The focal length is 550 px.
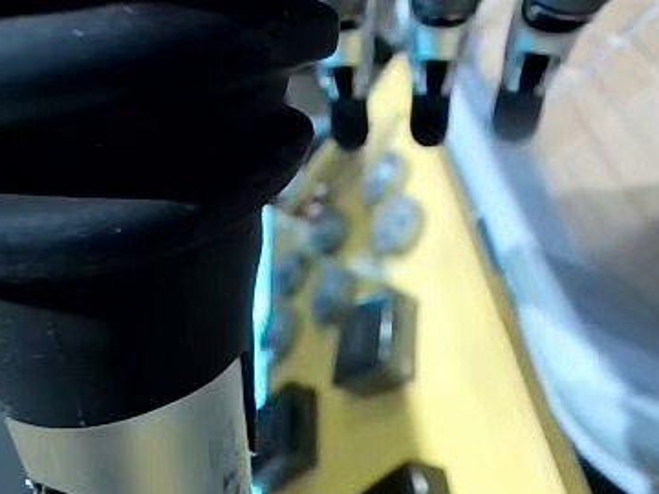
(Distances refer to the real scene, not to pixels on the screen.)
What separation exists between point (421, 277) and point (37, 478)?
25.26 inches

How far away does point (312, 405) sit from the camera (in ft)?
2.334

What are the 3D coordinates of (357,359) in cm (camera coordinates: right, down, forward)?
(3.4, 13.0, 65.5)

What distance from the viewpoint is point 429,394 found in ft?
1.962

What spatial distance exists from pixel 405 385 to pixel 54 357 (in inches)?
23.32

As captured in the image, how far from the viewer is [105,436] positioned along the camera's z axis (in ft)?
0.220

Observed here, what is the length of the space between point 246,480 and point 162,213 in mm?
51

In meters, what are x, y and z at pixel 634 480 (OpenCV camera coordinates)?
(0.081, 0.062, 0.149)

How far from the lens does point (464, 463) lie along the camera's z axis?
21.35 inches

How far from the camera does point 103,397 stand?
2.52 inches

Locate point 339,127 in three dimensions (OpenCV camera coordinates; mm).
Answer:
(3, -32, 144)

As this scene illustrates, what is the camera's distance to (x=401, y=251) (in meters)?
0.738

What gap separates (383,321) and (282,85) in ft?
2.014

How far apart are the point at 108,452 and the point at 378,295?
63.7 centimetres

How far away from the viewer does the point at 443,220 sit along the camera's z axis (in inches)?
28.30

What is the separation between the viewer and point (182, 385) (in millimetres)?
68

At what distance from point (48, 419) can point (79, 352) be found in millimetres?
11

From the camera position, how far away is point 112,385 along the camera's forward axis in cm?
6.3
